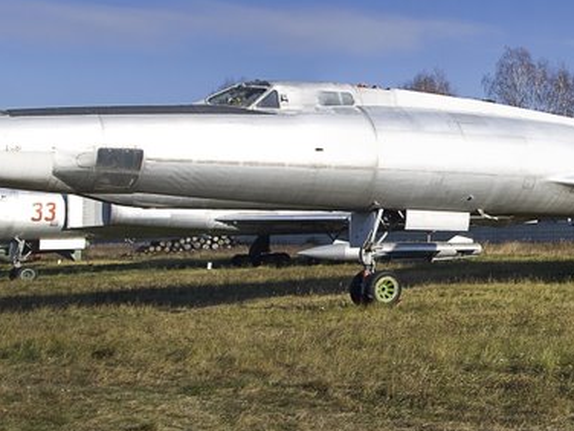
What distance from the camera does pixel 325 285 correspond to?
15.2m

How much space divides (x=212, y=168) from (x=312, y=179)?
107cm

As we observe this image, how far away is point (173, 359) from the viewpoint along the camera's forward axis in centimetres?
745

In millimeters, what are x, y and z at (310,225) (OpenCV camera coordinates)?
(614, 247, 24561)

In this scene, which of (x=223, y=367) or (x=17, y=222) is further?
(x=17, y=222)

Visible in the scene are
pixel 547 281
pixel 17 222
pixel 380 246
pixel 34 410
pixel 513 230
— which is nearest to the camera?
pixel 34 410

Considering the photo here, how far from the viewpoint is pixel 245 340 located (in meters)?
8.29

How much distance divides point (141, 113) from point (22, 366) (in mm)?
2768

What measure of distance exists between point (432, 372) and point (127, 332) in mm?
3696

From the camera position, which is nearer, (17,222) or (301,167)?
(301,167)

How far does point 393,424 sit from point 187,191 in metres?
5.01

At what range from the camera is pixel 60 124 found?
28.9 ft

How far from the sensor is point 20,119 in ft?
28.7

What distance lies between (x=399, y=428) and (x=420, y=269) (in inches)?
578

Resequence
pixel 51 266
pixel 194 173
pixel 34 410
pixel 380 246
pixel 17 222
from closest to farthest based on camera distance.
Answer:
pixel 34 410, pixel 194 173, pixel 380 246, pixel 17 222, pixel 51 266

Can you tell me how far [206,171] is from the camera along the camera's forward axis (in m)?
9.37

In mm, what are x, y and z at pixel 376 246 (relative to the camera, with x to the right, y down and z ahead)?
(1005, 350, 10938)

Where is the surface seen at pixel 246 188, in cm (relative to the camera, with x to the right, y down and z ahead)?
(-38, -26, 968)

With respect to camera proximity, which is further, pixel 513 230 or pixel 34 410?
pixel 513 230

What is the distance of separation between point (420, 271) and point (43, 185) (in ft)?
36.1

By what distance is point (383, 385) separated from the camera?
5.97 metres

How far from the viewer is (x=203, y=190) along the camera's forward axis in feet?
31.3

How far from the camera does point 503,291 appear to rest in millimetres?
12631
